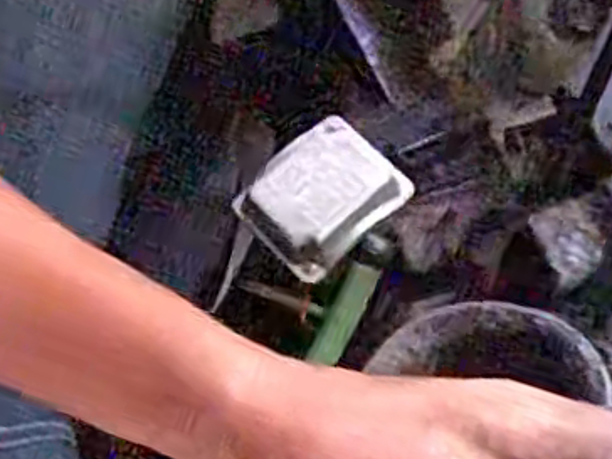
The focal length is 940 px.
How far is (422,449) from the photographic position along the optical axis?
0.26 meters

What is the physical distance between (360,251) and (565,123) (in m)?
0.16

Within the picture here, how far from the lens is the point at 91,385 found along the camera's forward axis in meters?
0.32

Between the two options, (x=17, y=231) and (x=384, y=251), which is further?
(x=384, y=251)

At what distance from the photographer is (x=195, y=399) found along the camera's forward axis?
292mm

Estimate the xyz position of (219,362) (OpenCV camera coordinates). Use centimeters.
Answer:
(-2.8, 4.2, 29.7)

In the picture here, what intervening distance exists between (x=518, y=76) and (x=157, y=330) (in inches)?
14.95

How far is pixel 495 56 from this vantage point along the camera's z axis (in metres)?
0.62

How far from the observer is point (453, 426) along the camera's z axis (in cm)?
26.7

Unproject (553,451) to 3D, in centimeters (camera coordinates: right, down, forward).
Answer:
(7.6, 6.9, 29.2)

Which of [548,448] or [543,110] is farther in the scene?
[543,110]

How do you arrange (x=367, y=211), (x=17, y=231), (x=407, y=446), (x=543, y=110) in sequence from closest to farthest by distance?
1. (x=407, y=446)
2. (x=17, y=231)
3. (x=367, y=211)
4. (x=543, y=110)

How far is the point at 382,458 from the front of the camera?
260 mm

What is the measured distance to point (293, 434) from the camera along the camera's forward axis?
271mm

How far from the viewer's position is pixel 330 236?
0.54m

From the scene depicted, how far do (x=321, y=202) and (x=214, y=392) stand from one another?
0.26m

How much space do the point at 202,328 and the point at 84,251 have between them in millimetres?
63

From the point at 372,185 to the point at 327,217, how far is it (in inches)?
1.30

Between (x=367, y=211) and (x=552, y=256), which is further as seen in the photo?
(x=367, y=211)

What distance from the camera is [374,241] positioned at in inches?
21.66

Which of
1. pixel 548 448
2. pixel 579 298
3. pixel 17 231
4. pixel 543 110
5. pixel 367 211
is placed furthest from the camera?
pixel 543 110

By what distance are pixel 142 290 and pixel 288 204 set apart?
0.23m

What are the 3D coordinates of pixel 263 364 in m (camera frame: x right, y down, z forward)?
(-0.014, 0.042, 0.294)
